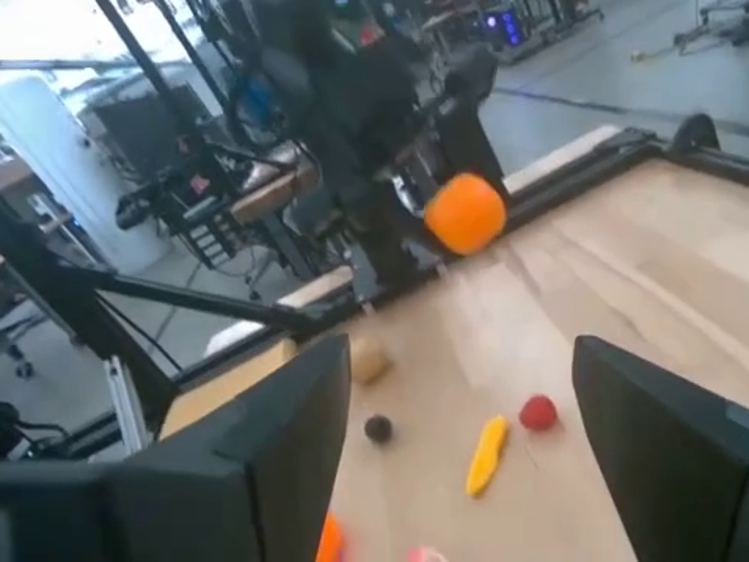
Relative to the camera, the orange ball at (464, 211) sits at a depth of 34cm.
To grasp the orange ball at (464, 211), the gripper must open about 5cm.
